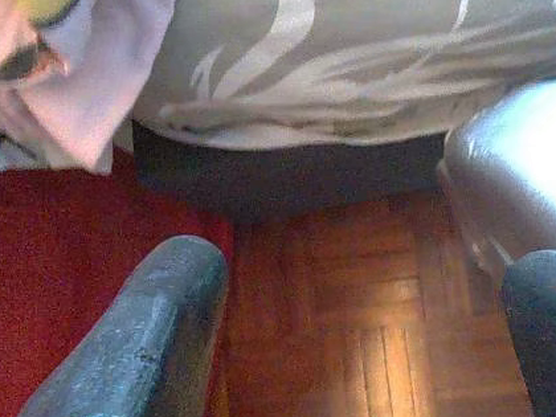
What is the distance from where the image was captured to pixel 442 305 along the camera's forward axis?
0.577m

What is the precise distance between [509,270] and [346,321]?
21.25 inches

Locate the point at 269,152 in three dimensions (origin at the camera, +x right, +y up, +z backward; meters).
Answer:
(-0.007, 0.042, -0.409)

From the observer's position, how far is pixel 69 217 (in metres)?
0.508

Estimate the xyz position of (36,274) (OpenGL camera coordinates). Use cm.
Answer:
(-20.5, -5.7, -46.1)

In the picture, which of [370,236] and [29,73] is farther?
[370,236]

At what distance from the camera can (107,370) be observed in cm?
6.1

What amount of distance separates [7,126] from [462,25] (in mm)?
237

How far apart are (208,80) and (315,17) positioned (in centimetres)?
7.8

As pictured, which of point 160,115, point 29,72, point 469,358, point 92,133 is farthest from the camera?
point 469,358

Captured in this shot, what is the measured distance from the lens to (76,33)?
21.2 centimetres

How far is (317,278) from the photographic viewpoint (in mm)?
646

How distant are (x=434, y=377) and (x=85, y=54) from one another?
485 mm

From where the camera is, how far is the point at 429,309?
0.582 metres

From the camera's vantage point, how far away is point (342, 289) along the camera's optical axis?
630 mm

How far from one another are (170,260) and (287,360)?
22.89 inches

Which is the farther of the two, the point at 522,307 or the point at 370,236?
the point at 370,236

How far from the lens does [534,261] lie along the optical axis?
0.303 ft

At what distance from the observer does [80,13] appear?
0.209 m

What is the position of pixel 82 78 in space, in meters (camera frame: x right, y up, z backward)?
(-0.089, 0.059, -0.251)

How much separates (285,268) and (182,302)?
0.594 metres

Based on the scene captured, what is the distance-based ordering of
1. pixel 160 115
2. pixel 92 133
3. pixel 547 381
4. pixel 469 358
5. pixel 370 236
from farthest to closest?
pixel 370 236 > pixel 469 358 > pixel 160 115 > pixel 92 133 > pixel 547 381

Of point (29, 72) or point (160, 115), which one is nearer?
point (29, 72)
